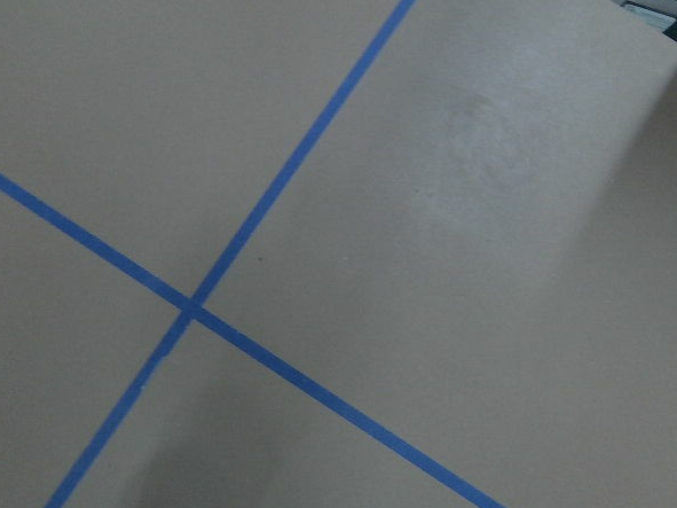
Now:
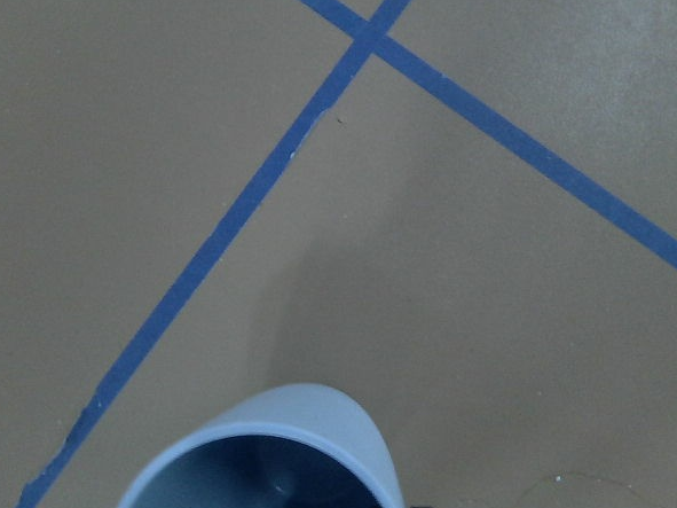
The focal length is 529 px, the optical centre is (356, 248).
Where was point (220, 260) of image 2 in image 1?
[93, 464]
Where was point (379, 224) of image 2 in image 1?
[200, 431]
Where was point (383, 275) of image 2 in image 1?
[204, 465]
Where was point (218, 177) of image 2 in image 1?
[91, 406]
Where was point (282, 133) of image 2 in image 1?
[134, 374]
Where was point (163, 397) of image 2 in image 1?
out of view
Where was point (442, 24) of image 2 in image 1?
[237, 299]
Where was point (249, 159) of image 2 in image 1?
[112, 393]
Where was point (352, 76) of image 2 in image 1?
[180, 334]
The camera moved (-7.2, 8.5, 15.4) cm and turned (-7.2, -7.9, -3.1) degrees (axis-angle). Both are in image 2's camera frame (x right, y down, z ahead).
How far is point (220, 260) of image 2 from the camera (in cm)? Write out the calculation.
In image 1: (93, 464)
Lens distortion: small
Without the rotation = (93, 464) rotated by (7.2, 7.9, 3.1) degrees = (178, 369)
Shift in y = 369 − 260 = 109 px
Pixels from centre = 369 − 248 = 121 px
Depth = (focal length × move down − pixels from centre × move ahead) ÷ shift = (529 × 8.5 − 121 × 15.4) ÷ 109 = (4496.5 − 1863.4) ÷ 109 = 2633.1 ÷ 109 = 24.2 cm
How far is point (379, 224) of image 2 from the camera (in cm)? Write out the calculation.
In image 1: (200, 431)
Lens distortion: small
Without the rotation = (200, 431) rotated by (7.2, 7.9, 3.1) degrees = (273, 349)
Shift in y = 349 − 224 = 125 px
Pixels from centre = 349 − 248 = 101 px
Depth = (focal length × move down − pixels from centre × move ahead) ÷ shift = (529 × 8.5 − 101 × 15.4) ÷ 125 = (4496.5 − 1555.4) ÷ 125 = 2941.1 ÷ 125 = 23.5 cm
